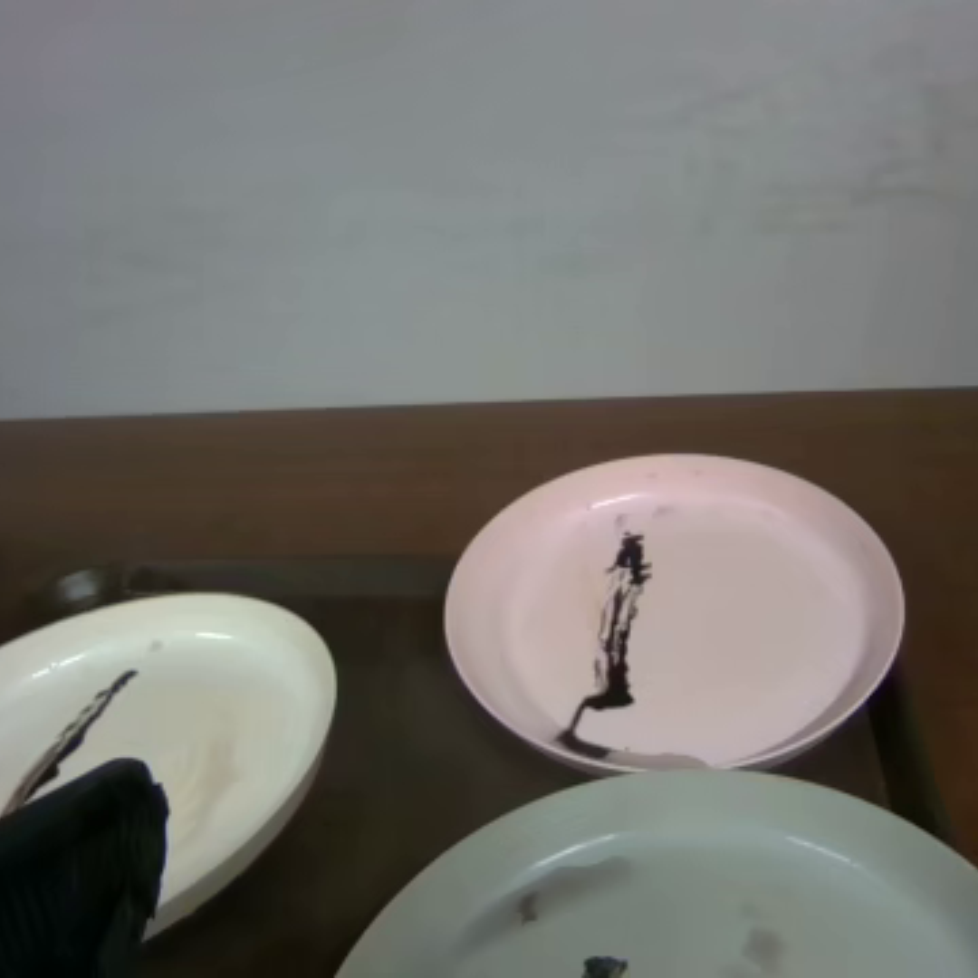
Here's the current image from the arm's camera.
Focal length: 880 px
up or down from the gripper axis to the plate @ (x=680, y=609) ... down
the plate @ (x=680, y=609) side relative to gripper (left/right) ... right
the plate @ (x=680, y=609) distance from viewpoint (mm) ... 383
